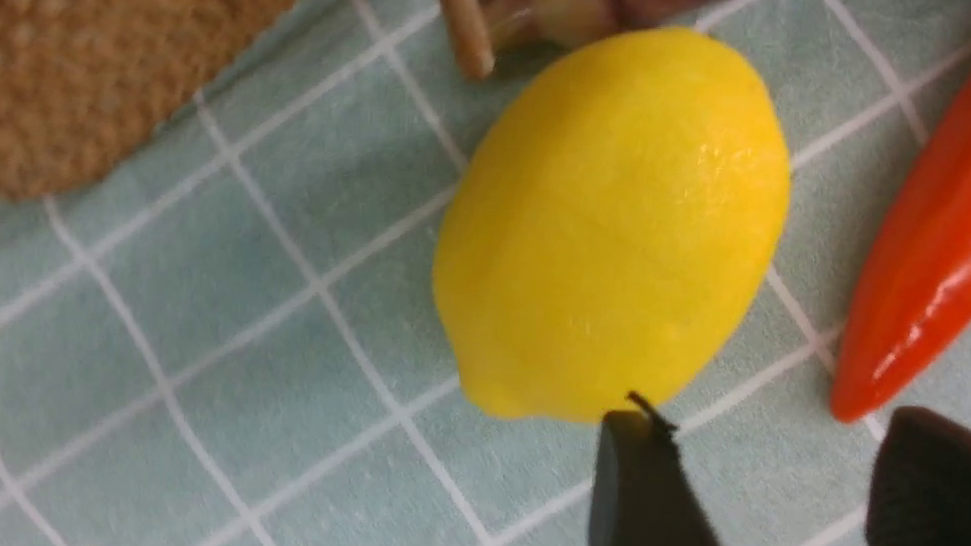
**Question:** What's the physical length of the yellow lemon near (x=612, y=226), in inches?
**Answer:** close to 3.3 inches

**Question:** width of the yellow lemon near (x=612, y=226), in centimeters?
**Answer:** Something like 6.0 centimeters.

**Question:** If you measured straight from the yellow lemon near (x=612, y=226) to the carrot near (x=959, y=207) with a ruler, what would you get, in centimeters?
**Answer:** Roughly 8.9 centimeters in a straight line.

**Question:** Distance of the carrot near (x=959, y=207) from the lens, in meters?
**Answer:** I'd say 0.196 meters.

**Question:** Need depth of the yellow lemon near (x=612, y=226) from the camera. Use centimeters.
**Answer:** The yellow lemon near (x=612, y=226) sits about 16.1 centimeters away.

